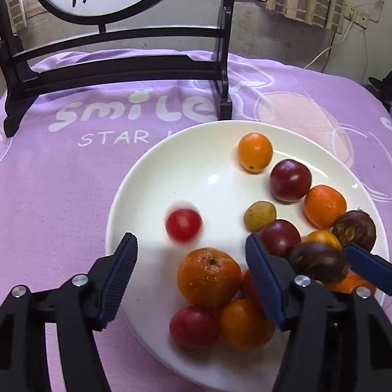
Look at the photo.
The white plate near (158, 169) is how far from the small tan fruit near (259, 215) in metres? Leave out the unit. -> 0.098
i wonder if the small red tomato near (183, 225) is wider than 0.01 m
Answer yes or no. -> Yes.
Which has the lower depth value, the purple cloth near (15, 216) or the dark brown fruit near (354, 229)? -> dark brown fruit
